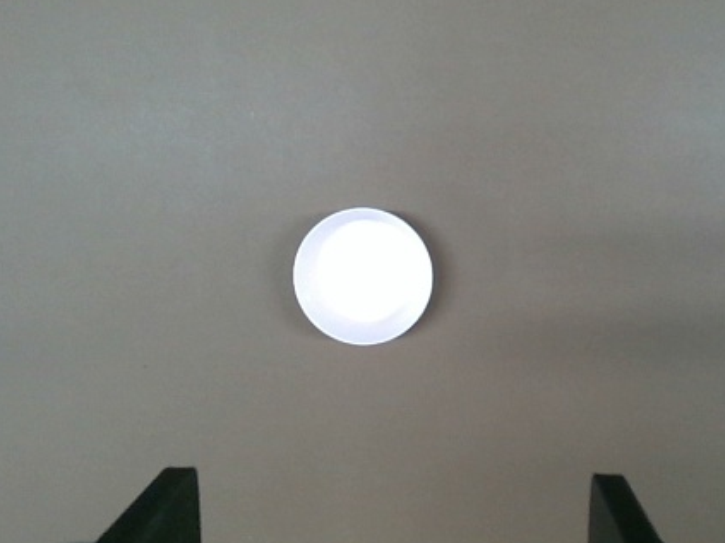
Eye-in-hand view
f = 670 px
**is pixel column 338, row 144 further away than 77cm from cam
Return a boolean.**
False

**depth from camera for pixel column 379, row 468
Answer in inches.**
25.3

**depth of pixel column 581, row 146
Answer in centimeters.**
58.4

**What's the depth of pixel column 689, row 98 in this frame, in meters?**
0.568

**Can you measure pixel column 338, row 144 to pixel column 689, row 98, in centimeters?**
32.1

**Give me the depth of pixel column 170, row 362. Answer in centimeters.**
65.0

